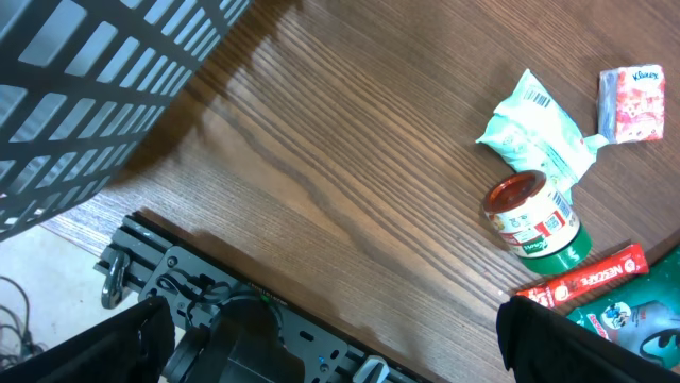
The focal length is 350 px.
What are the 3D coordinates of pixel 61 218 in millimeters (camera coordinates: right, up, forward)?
(-275, -26, 335)

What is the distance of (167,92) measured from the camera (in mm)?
254

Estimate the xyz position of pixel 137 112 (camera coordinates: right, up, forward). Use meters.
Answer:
(-0.138, 0.054, 0.232)

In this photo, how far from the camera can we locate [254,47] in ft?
1.076

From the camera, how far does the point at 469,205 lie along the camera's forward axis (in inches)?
14.47

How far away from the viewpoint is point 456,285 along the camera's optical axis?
38.0 cm

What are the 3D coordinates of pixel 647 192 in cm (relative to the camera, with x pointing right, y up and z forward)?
(34.2, 0.0, 38.1)

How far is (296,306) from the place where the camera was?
0.334 metres

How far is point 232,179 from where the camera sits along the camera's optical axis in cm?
34.4

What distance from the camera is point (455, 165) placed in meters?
0.360

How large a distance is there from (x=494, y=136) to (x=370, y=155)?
0.406 ft

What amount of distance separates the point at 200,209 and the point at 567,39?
413 millimetres

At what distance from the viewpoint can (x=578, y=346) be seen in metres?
0.068

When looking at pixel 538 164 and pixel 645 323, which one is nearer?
pixel 538 164

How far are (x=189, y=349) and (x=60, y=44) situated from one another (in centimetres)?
17.6

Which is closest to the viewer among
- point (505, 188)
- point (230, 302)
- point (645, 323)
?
point (230, 302)

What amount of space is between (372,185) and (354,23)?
15.9cm

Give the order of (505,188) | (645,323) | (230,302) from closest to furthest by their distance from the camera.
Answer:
(230,302) → (505,188) → (645,323)

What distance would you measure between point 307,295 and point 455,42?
30.1 centimetres

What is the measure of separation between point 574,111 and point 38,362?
1.443 feet

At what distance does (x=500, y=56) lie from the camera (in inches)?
13.70

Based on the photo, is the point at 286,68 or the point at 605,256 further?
the point at 605,256

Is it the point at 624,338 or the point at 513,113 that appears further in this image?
the point at 624,338

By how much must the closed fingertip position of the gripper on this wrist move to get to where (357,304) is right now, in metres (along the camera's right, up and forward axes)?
(0.018, -0.088, 0.279)

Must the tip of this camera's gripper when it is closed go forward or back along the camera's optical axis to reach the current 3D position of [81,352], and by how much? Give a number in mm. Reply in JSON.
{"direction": "back", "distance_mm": 31}

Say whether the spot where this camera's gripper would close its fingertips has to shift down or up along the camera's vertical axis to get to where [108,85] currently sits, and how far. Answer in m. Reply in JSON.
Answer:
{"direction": "up", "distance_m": 0.088}

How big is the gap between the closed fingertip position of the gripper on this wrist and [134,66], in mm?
172
